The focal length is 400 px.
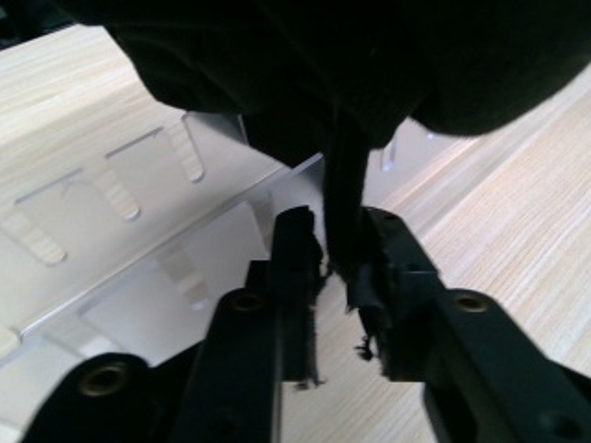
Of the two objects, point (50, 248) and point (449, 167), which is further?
point (449, 167)

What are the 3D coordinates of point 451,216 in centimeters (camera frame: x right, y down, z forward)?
(9.0, -0.3, 22.9)

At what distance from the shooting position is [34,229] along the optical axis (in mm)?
173

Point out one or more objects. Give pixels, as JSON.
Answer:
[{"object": "clear acrylic stand", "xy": [95, 250]}]

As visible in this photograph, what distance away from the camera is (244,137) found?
0.714ft

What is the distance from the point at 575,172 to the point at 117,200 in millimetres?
266

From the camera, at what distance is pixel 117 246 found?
20.2cm

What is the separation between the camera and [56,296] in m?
0.20

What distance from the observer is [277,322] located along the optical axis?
0.07 metres

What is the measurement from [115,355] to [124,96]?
306 millimetres

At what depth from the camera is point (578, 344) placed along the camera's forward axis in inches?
7.09

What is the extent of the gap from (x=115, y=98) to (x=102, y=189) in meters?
0.16

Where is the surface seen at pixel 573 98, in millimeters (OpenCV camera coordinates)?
(206, -91, 292)

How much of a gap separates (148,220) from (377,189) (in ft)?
0.41

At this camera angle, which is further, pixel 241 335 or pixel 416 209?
pixel 416 209

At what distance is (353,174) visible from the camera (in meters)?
0.08

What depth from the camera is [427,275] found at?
0.08 metres

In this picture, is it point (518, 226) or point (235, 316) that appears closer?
point (235, 316)
